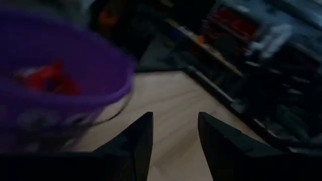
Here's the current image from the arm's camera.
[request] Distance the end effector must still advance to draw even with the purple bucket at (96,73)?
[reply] Approximately 0.142 meters
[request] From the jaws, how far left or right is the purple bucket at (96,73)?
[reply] 0.110 meters left
